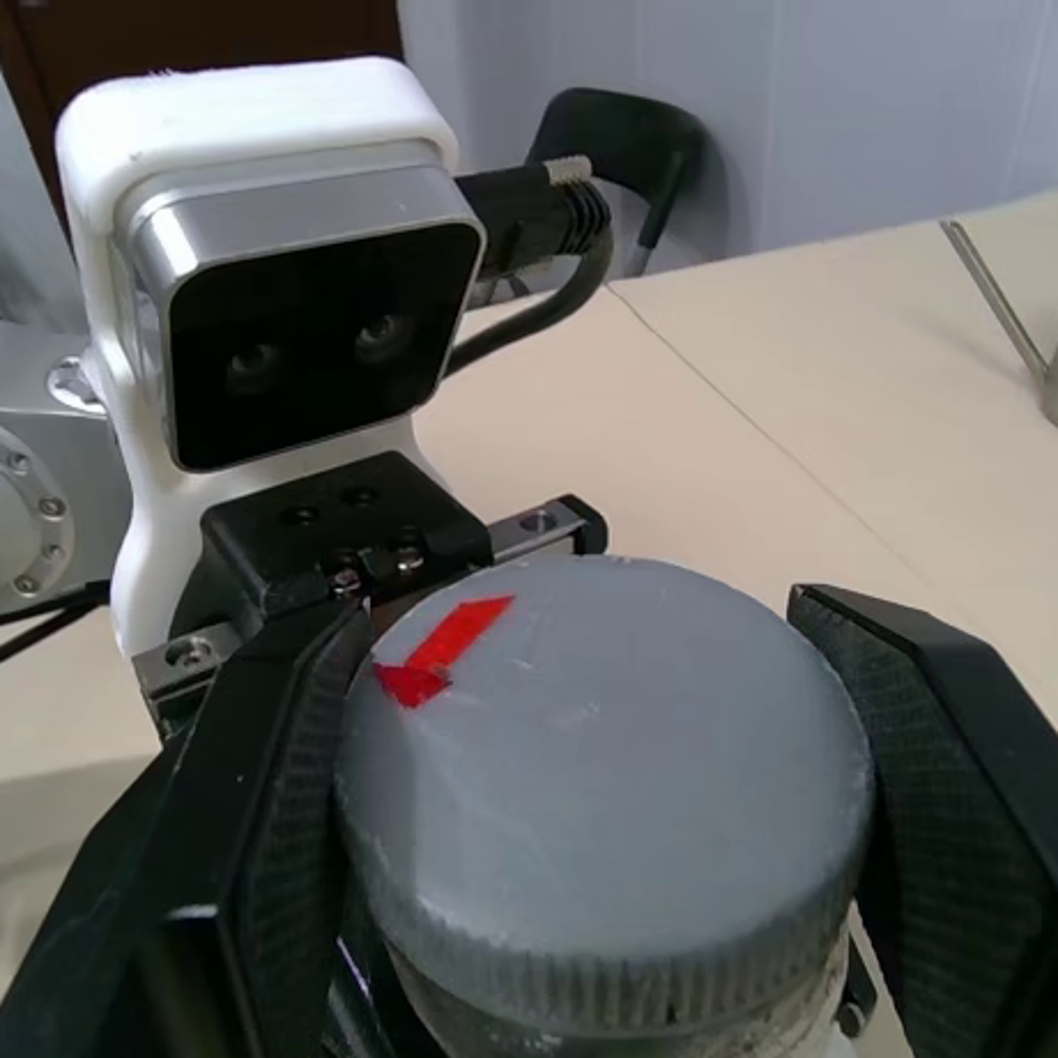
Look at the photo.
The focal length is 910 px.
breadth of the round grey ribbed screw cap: 4.4cm
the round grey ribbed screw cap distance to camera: 7.3cm
